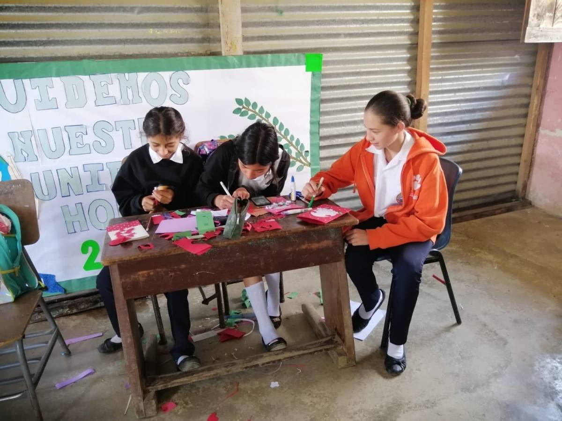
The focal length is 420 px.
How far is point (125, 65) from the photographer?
279 centimetres

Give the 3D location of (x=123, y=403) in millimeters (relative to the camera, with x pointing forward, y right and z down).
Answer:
(2121, -798, 980)

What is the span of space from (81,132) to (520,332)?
307 cm

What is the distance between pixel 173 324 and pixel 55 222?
126cm

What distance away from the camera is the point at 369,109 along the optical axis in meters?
2.16

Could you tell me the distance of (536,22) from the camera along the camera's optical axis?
3559 millimetres

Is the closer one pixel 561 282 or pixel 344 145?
pixel 561 282

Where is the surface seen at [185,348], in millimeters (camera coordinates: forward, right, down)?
(2301, -523, 757)

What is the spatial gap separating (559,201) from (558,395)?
9.39 feet

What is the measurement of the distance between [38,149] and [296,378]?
2183 millimetres

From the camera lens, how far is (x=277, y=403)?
2076 millimetres

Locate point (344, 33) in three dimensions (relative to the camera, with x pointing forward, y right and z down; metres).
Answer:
(3.40, 0.51, -1.44)

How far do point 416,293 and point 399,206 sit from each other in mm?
465

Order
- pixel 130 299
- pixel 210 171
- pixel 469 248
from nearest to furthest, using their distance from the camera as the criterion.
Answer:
pixel 130 299, pixel 210 171, pixel 469 248

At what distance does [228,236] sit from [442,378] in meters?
1.35

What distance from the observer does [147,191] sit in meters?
2.49

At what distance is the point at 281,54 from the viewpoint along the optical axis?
3.16 m

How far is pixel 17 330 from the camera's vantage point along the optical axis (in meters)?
1.81

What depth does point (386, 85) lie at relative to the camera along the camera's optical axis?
3670mm

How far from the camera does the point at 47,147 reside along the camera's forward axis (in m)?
2.77

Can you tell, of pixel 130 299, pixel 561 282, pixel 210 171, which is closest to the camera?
pixel 130 299

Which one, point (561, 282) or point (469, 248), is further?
point (469, 248)
